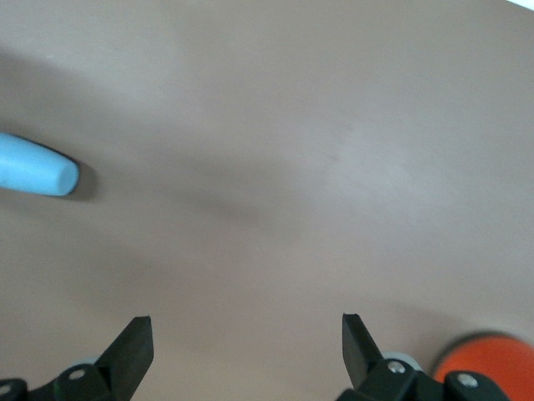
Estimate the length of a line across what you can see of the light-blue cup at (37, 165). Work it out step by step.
Real span ≈ 6.6 cm
Edge pixels: (33, 192), (41, 146)
Span in pixels = √((41 − 33)² + (192 − 146)²) = 47 px
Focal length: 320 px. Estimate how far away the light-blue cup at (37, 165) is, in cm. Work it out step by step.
Depth = focal length × real span / span in pixels = 320 × 6.6 / 47 = 44.9 cm
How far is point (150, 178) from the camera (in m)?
0.49
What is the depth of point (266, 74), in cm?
46.1
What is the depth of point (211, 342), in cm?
51.8
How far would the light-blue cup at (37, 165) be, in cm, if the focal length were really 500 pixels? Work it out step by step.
Depth = focal length × real span / span in pixels = 500 × 6.6 / 47 = 70.2 cm
